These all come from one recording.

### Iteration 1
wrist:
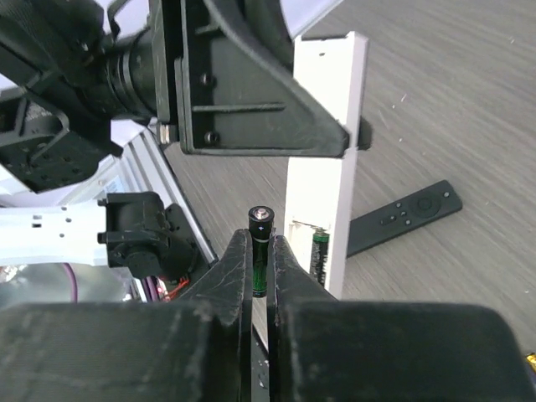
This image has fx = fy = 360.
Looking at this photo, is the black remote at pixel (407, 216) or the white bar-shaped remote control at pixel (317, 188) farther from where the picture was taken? The black remote.

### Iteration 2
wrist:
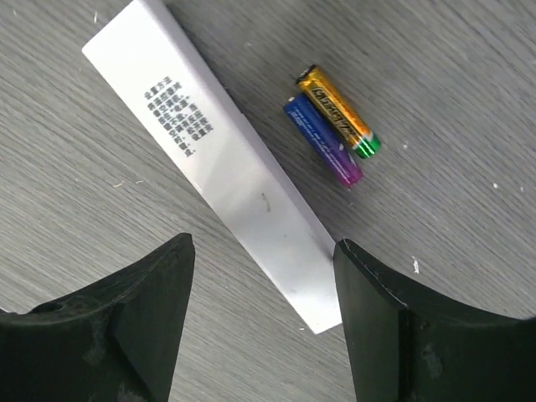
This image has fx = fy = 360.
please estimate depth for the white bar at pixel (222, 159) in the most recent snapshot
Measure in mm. 134 mm.
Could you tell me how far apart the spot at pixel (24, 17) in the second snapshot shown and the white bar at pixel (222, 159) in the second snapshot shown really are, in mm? 101 mm.

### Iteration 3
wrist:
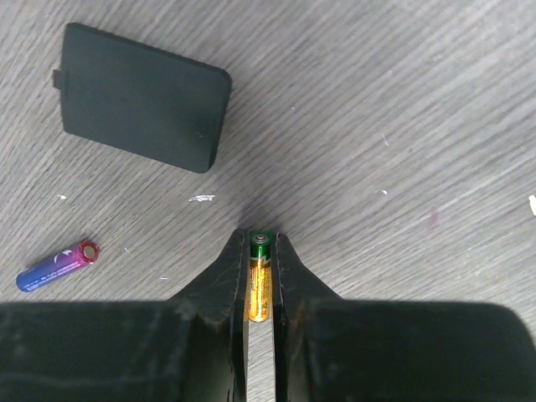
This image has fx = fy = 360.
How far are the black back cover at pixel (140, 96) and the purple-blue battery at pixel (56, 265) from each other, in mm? 89 mm.
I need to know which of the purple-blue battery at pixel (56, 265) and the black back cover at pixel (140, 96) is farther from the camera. The purple-blue battery.

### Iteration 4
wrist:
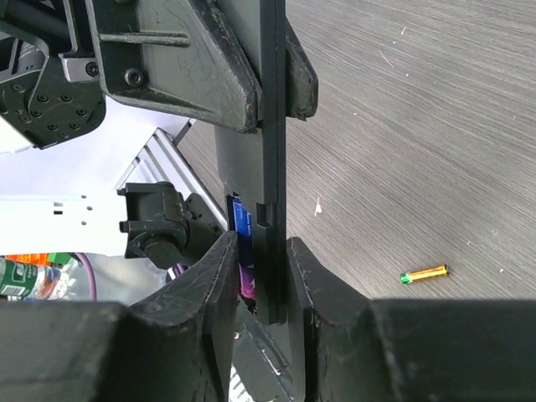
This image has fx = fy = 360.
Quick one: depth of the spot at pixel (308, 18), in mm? 556 mm.
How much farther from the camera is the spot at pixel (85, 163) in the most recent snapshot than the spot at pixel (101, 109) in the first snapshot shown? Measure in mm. 427 mm.
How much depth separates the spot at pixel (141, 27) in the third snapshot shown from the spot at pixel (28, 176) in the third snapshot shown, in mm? 32 mm.
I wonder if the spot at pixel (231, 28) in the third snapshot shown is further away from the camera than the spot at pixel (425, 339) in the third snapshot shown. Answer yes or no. Yes.
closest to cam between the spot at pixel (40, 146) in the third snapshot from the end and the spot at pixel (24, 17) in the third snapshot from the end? The spot at pixel (24, 17) in the third snapshot from the end.
